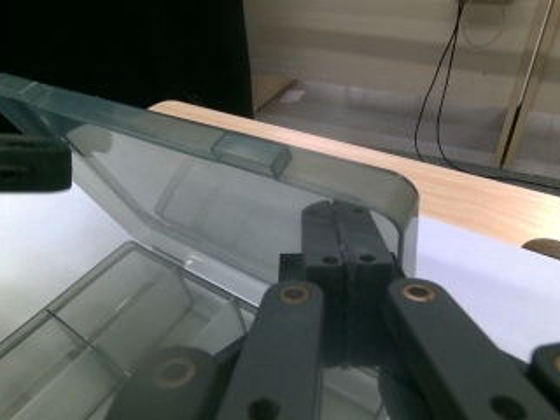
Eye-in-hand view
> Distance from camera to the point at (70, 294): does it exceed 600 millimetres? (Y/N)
N.
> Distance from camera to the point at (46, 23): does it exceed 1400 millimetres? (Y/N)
N.
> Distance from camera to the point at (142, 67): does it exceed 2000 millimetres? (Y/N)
N.
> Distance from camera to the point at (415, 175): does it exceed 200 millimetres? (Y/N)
Y.
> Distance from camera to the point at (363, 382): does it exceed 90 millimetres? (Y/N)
Y.
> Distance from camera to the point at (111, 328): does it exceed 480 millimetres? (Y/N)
N.
